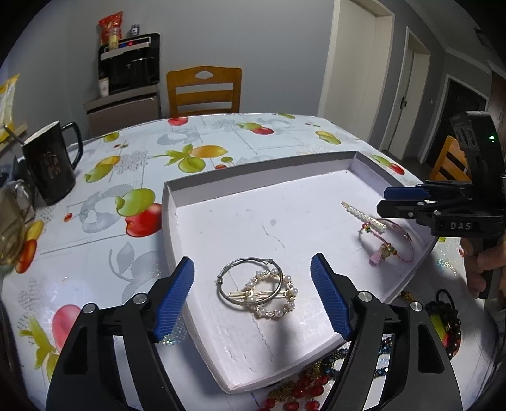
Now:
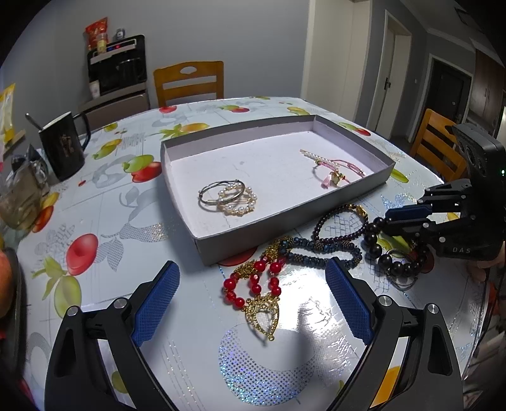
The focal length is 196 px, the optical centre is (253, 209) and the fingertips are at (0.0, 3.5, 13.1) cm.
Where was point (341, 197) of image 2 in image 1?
[397, 288]
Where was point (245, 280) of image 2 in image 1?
[280, 402]
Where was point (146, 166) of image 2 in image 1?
[145, 209]
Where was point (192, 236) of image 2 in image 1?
[221, 383]
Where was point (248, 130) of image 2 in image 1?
[280, 170]
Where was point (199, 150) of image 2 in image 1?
[215, 194]
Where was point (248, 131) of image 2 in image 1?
[280, 171]
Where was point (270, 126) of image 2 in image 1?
[306, 165]
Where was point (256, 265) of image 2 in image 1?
[295, 388]
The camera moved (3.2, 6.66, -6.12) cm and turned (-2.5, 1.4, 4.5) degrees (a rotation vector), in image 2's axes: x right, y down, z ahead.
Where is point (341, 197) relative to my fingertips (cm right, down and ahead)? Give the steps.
Match in image 1: (397, 288)
Lens distortion: too large to triangulate
Depth by eye ≈ 19.0 cm
Right of the camera ≈ 9.2 cm
Down from the camera ≈ -1.2 cm
From the fingertips = (right, down, depth) − fingertips = (9.2, -1.2, 19.0) − (0.0, 3.5, 13.1) = (9.2, -4.7, 5.9) cm
If I closed now, would that point be between the fingertips? no
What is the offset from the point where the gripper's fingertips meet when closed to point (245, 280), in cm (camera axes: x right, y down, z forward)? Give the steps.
Match in image 1: (280, 402)
Lens distortion: too large to triangulate
Depth by eye ≈ 14.5 cm
Right of the camera ≈ -0.6 cm
Down from the camera ≈ 5.5 cm
From the fingertips = (right, down, depth) − fingertips = (-0.6, 5.5, 14.5) − (0.0, 3.5, 13.1) = (-0.6, 2.0, 1.4) cm
If I closed now, would that point be between the fingertips? no
